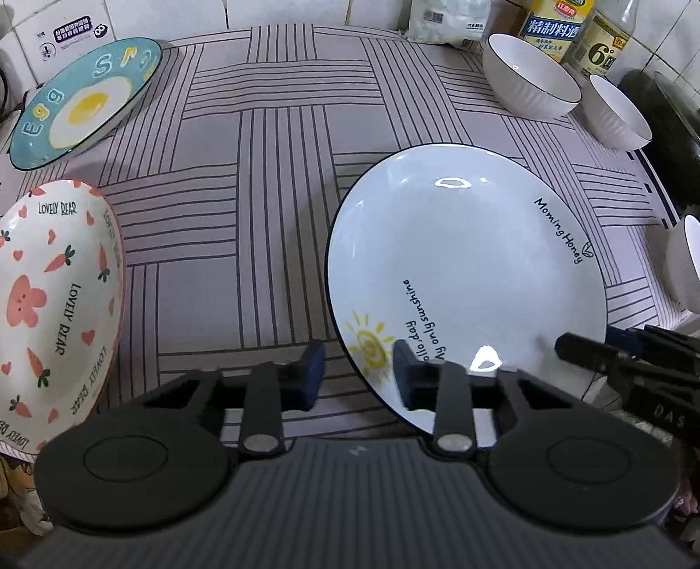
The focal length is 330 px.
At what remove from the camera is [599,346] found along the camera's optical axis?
15.6 cm

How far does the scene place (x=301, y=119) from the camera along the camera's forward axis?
0.834 ft

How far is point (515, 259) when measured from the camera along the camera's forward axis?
22.9cm

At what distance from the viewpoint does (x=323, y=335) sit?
0.640ft

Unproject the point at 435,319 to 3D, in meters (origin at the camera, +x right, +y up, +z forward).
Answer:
(0.054, -0.022, 0.205)

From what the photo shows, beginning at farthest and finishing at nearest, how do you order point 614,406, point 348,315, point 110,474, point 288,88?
point 288,88 > point 614,406 > point 348,315 > point 110,474

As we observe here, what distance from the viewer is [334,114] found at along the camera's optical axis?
0.260 metres

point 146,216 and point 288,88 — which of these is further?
point 288,88

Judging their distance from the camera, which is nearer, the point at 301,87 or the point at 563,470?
the point at 563,470

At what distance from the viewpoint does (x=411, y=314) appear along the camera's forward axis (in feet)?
0.666

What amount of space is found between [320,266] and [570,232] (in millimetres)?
195

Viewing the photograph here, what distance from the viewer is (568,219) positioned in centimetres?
21.7

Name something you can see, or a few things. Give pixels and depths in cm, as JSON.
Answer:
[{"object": "striped worktop", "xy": [272, 174], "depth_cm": 23.1}, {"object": "white bag", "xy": [445, 19], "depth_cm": 28.2}]

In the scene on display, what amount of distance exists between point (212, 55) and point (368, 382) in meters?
0.363

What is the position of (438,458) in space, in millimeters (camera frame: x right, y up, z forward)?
(18, -35, 58)

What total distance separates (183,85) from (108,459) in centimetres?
33.8

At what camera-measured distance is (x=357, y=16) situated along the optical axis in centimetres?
32.3

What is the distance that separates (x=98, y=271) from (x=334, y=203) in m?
0.178
